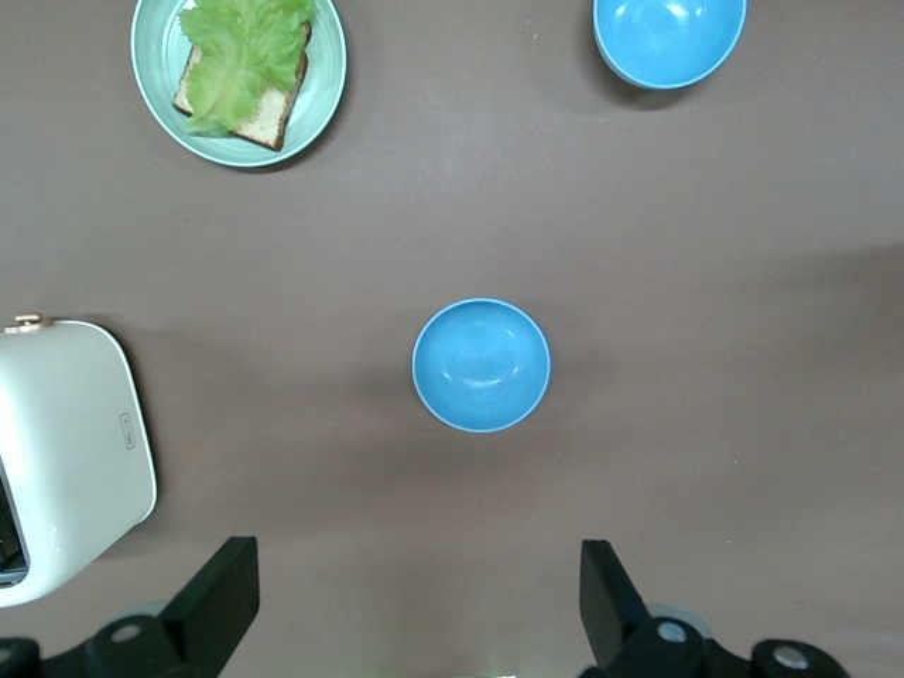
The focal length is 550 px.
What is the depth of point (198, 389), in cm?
58.8
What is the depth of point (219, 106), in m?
0.507
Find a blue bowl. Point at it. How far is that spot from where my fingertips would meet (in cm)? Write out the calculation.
Where the fingertips would meet: pixel (422, 552), depth ~ 16.4 cm
Blue bowl: pixel (480, 365), depth ~ 57.0 cm
Forward = object depth - fingertip depth = 57.0 - 16.4 = 40.6 cm
Right of the fingertips ~ 3.6 cm
Down from the fingertips ~ -4.2 cm
Total distance = sqrt(forward**2 + right**2 + down**2) = sqrt(40.6**2 + 3.6**2 + (-4.2)**2) = 41.0 cm
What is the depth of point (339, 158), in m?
0.545
